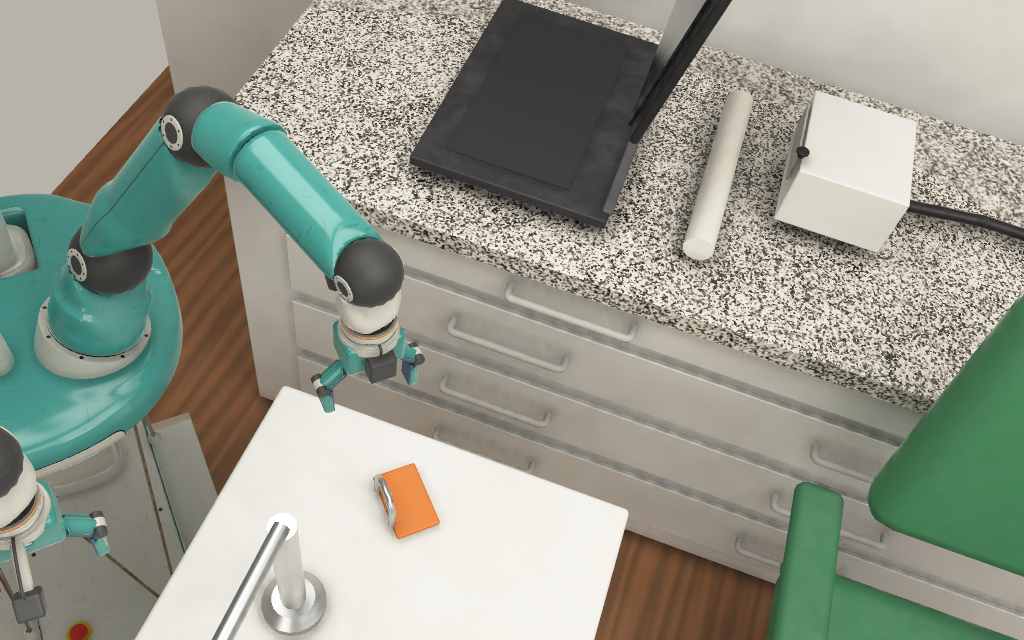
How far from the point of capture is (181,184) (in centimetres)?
110.4

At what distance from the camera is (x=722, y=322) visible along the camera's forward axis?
1.630 meters

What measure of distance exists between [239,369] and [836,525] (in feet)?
5.365

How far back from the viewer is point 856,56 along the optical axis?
2.143m

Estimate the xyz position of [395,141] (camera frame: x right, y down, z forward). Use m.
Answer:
(-0.223, -0.342, 1.786)

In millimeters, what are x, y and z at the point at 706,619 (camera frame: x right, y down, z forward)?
(473, 729, 2267)

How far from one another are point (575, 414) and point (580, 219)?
50.6 cm

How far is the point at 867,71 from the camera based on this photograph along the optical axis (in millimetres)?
2163

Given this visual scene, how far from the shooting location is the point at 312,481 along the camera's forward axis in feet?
4.707

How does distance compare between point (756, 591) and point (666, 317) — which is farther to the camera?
point (756, 591)

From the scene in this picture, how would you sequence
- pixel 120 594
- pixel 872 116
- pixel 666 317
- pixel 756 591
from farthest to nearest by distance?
pixel 756 591 > pixel 120 594 > pixel 872 116 > pixel 666 317

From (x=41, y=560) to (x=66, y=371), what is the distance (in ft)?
2.554

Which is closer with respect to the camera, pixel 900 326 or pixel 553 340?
pixel 900 326

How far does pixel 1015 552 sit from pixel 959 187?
838 millimetres

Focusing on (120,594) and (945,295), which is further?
(120,594)

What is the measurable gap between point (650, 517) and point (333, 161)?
114.3cm

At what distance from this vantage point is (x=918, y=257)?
178.7 centimetres

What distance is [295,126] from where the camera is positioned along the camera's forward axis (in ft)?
5.821

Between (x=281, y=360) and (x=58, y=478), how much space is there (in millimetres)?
552

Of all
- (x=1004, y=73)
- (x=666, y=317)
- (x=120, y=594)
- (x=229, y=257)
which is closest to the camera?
(x=666, y=317)

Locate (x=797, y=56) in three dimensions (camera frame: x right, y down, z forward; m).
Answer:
(0.671, -0.619, 2.190)

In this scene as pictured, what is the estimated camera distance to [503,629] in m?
1.340

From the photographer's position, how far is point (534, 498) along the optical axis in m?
1.467
